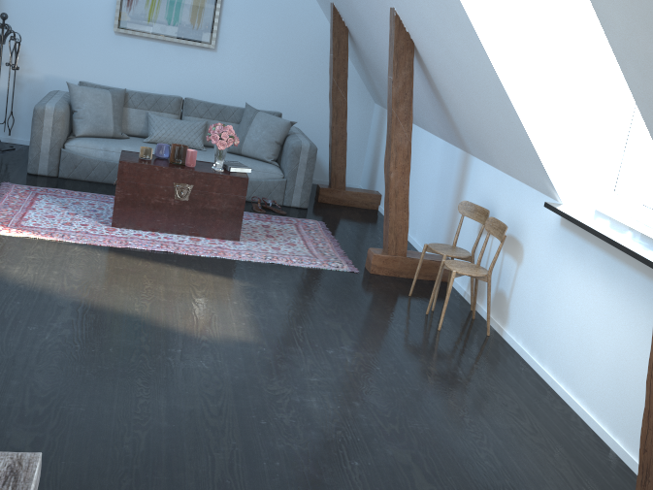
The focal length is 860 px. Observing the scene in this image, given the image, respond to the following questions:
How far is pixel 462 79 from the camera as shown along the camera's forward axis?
205 inches

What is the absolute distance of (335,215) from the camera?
787cm

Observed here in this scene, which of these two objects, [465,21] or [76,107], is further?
[76,107]

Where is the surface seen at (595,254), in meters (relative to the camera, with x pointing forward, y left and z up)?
(4.37, -1.39, -0.05)

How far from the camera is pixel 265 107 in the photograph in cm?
888

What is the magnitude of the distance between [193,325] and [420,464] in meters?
1.63

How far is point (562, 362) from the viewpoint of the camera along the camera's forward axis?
15.1ft

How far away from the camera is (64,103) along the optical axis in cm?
759

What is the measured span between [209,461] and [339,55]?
17.4ft

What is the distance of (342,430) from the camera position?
3.78m

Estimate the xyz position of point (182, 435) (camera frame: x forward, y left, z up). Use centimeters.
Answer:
(352, 57, -76)

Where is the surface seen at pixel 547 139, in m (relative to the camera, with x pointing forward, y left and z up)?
(4.63, -1.21, 0.58)

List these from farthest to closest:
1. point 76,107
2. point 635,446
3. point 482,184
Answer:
point 76,107 > point 482,184 > point 635,446

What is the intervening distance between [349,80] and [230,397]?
18.4ft

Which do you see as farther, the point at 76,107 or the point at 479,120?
the point at 76,107

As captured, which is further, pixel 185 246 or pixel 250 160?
pixel 250 160

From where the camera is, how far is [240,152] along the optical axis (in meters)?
8.03

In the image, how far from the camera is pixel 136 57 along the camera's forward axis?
8.52 metres

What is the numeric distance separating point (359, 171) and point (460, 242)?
3.18 m

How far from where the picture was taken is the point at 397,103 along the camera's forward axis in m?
5.92

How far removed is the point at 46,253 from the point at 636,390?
11.7ft

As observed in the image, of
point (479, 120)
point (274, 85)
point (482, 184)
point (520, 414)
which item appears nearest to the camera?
point (520, 414)

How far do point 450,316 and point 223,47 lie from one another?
4333 mm
